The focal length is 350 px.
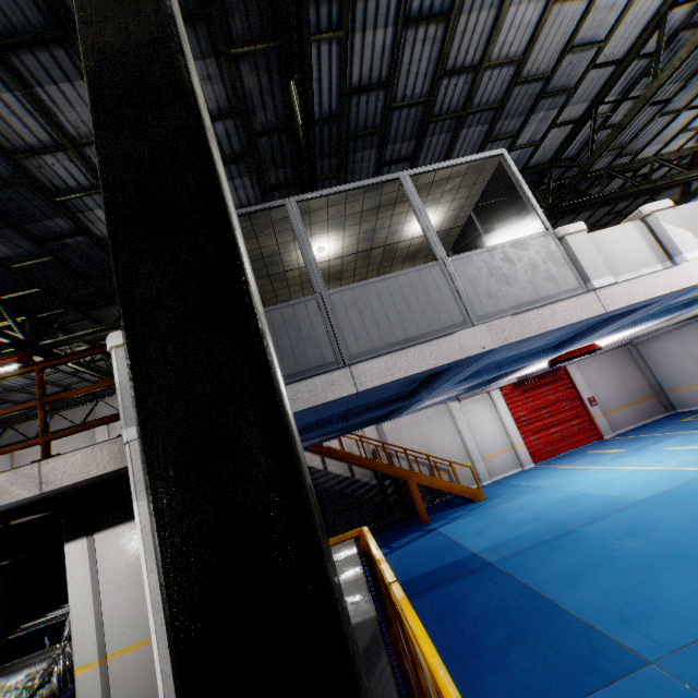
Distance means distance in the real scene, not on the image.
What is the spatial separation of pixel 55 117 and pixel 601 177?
15.3 metres

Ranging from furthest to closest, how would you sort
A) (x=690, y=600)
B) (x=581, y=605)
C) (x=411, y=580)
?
(x=411, y=580) > (x=581, y=605) > (x=690, y=600)

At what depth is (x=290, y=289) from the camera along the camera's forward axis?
8359 mm

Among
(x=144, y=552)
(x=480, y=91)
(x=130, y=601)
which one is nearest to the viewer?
(x=144, y=552)

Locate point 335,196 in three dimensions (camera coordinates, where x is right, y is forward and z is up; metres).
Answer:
(-0.23, 5.93, 2.58)

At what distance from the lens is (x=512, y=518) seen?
991 centimetres

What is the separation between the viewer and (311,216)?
619 centimetres

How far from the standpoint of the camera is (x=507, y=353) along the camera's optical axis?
7.43 metres

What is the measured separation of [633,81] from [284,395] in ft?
40.1

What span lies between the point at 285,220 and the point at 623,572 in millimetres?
7992

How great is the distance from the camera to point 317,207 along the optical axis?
19.8 feet

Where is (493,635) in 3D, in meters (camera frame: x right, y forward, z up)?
(2.12, 5.12, -4.20)

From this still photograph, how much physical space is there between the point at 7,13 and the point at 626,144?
14.6 m

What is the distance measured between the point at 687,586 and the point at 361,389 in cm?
517

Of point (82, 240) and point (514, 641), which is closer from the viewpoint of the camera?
point (514, 641)

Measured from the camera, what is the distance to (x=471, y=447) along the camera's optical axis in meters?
16.1

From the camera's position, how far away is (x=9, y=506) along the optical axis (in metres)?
4.27

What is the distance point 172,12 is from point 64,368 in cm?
1462

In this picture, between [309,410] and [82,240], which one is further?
[82,240]

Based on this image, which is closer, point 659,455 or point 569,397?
point 659,455

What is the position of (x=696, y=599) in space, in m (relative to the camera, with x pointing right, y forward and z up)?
(4.43, 4.45, -3.19)

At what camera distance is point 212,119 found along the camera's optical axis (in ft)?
19.9

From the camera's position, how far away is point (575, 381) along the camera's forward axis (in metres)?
17.3
